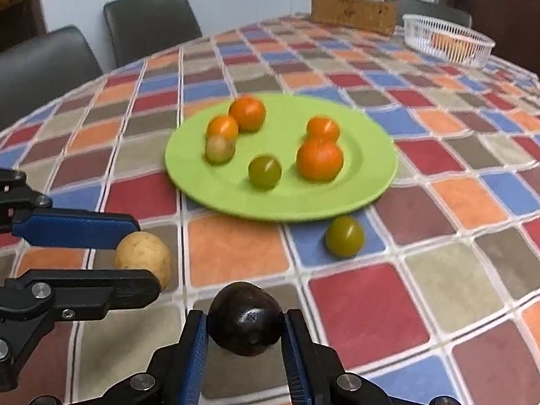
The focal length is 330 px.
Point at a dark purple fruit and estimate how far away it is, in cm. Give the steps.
Pixel: (246, 325)
Edges: (228, 352), (262, 289)
Apparent size = sqrt((262 - 228)**2 + (352 - 289)**2) = 72 px
Actual size ~ 2.7 cm
Distance from the camera = focal length * actual size / apparent size = 330 * 2.7 / 72 = 12.4 cm
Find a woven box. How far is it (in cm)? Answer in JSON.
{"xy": [353, 12], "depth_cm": 78.1}
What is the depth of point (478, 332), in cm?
17.4
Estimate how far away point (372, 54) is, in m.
0.606
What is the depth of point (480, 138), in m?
0.350
